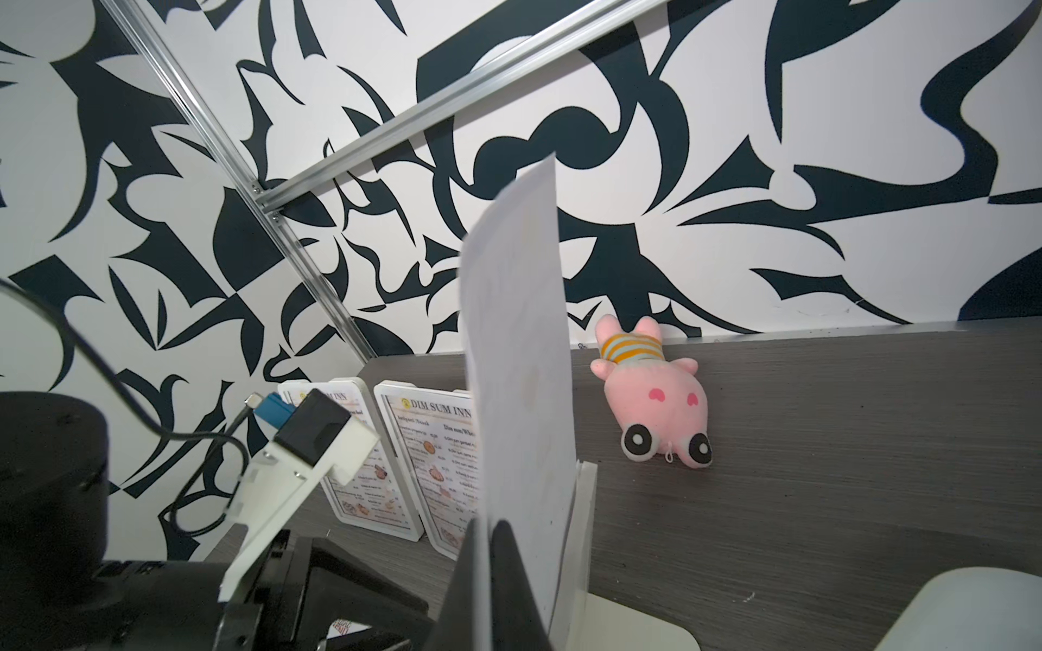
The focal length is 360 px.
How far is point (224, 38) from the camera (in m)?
0.590
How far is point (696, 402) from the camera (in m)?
0.391
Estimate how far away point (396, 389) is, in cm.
35.9
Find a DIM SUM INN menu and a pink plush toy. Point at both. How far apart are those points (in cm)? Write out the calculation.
DIM SUM INN menu: pixel (429, 419), depth ≈ 34.3 cm
Pink plush toy: pixel (653, 389), depth ≈ 39.6 cm
Difference in the image plane ≈ 23.4 cm
Depth difference = 39.6 - 34.3 = 5.3 cm
Total distance = √(difference in the image plane² + depth difference²) = √(23.4² + 5.3²) = 24.0 cm
